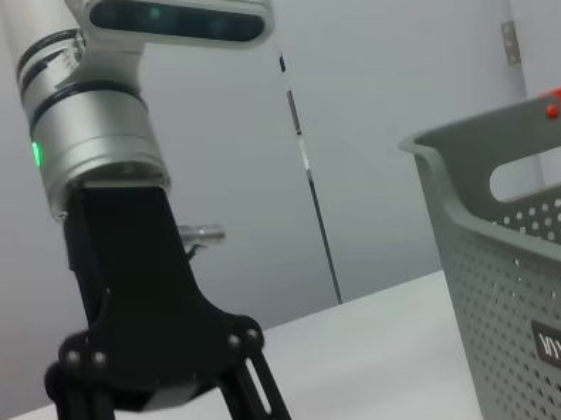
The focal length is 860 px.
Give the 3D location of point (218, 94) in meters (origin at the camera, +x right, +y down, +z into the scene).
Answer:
(-0.068, -0.127, 0.932)

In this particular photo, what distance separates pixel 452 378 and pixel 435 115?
364 mm

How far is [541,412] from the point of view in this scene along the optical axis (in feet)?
1.550

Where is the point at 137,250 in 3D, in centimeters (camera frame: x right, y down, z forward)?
(-6.9, 1.9, 41.4)

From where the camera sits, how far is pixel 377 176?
96.6 centimetres

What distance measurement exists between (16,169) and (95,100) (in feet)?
1.714

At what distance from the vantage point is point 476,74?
0.945m

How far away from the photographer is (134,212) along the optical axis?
427 millimetres

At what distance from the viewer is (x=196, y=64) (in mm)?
923

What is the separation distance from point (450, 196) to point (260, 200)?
0.483 m

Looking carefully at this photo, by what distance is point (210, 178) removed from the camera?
95.0cm

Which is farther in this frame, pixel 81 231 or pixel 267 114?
pixel 267 114

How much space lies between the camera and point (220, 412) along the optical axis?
0.723 m

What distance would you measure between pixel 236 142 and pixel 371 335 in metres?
0.274

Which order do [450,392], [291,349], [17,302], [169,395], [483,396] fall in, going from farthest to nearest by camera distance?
[17,302] > [291,349] > [450,392] > [483,396] > [169,395]

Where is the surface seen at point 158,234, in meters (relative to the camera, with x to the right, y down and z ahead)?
(-0.060, 0.012, 0.426)

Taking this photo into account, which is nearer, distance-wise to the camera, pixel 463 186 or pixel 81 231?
pixel 81 231

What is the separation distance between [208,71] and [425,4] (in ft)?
0.808

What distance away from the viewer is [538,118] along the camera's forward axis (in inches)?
23.44

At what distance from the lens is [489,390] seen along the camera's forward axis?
54.1 centimetres

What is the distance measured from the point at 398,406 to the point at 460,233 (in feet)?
0.688

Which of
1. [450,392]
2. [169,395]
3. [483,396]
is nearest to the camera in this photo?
[169,395]

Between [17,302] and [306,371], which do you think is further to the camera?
[17,302]
